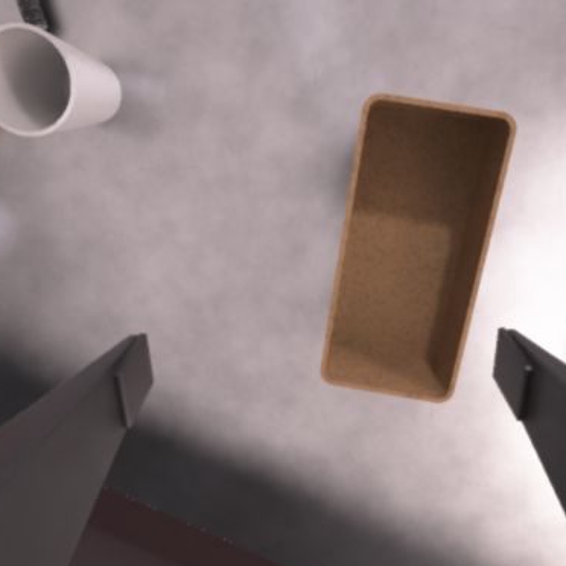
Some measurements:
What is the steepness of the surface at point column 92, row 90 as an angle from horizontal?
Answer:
83°
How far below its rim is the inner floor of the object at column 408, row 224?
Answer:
7.5 cm
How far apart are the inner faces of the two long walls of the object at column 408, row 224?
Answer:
9.3 cm
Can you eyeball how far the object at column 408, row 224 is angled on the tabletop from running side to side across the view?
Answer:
83°
